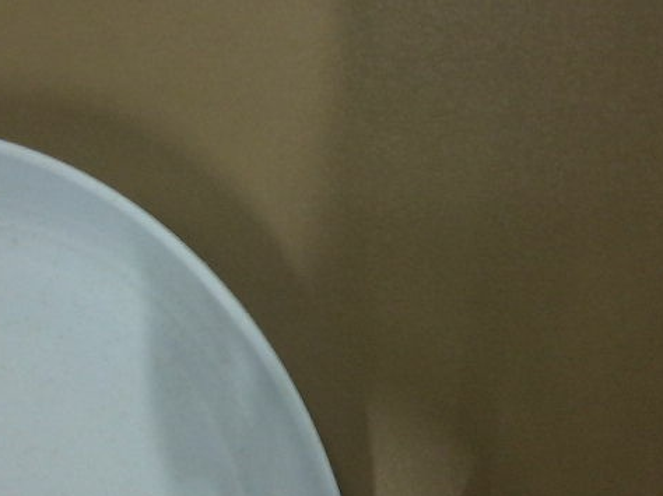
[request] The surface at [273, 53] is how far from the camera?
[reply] roughly 0.163 metres
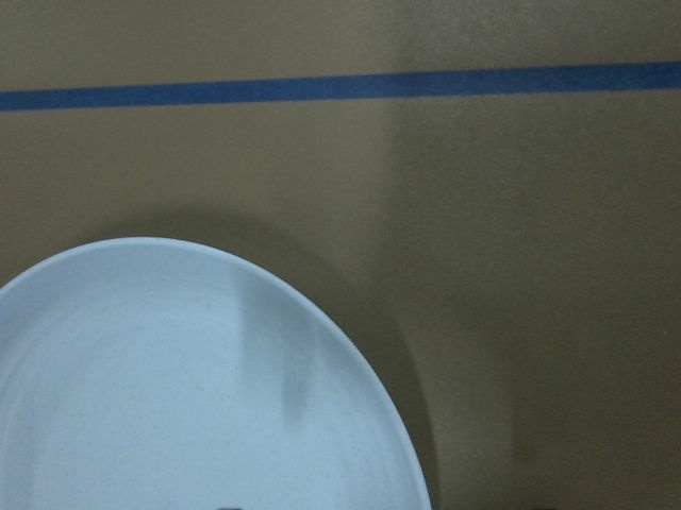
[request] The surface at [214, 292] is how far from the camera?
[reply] roughly 0.196 metres
